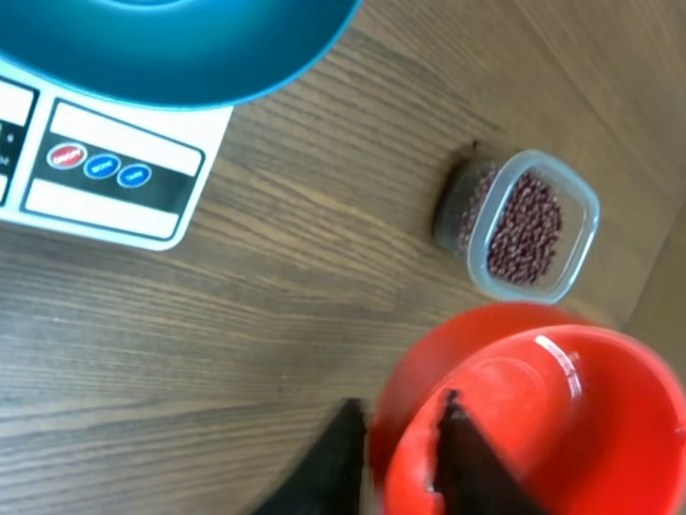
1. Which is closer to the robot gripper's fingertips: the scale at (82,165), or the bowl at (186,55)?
The bowl
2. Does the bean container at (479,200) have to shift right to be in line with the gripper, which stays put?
No
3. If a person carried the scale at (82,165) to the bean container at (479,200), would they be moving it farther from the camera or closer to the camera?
Farther
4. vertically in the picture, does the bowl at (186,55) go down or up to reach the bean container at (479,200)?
Down
